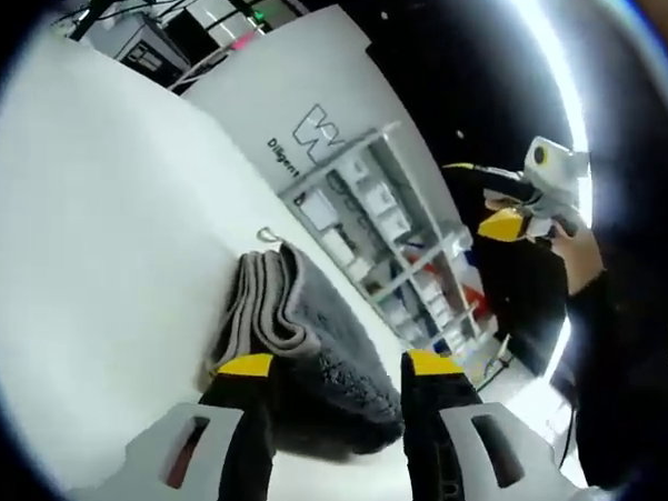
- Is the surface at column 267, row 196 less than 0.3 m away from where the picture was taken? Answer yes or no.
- No.
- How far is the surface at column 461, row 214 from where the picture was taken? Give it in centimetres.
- 346.3 cm.
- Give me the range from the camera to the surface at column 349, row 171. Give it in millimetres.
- 2395 mm.
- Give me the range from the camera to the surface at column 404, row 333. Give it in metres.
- 3.480 m.
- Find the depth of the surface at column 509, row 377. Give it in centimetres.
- 409.3 cm.
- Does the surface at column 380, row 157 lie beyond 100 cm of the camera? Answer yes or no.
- Yes.
